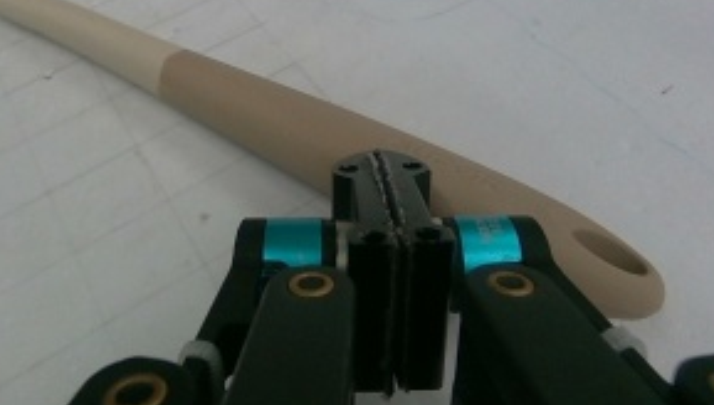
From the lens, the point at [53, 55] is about 147 millimetres away.
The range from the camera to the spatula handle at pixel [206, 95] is 127 millimetres.
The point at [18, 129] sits 134 millimetres from the camera.
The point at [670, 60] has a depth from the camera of 143 millimetres.
